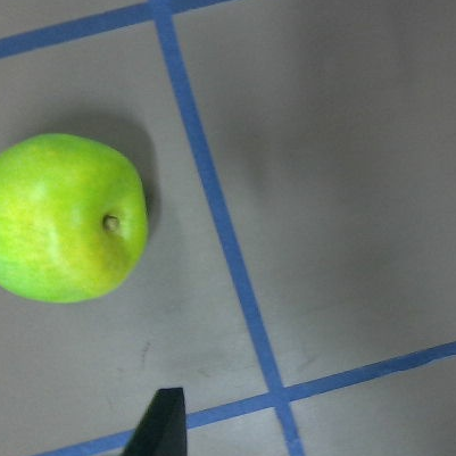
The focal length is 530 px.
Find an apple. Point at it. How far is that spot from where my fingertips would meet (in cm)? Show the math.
Where the fingertips would meet: pixel (343, 397), depth ≈ 16.0 cm
Apple: pixel (54, 216), depth ≈ 23.6 cm
Forward = object depth - fingertip depth = 23.6 - 16.0 = 7.6 cm
Right of the fingertips ≈ -12.4 cm
Down from the fingertips ≈ -5.4 cm
Straight-line distance = √(forward² + right² + down²) = √(7.6² + (-12.4)² + (-5.4)²) = 15.5 cm
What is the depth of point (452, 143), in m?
0.31
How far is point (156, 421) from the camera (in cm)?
12.6
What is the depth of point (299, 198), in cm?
30.9
